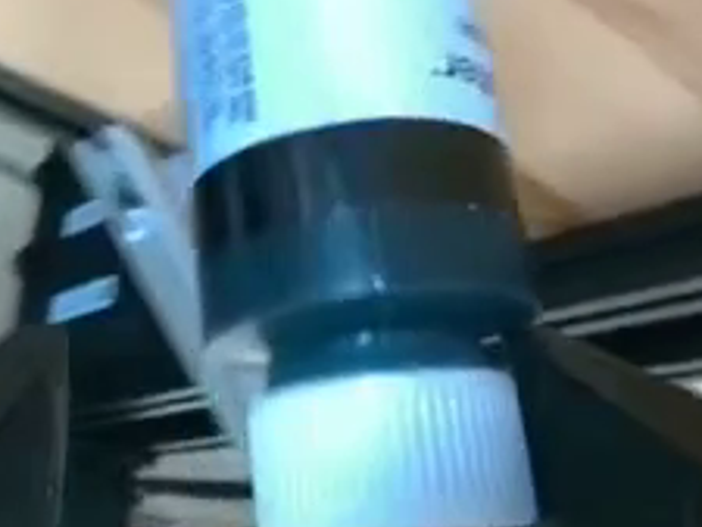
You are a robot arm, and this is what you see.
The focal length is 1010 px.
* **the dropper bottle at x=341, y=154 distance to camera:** 4.1 in.
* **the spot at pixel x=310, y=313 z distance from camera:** 4.0 in.
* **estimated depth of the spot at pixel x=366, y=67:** 4.2 in.
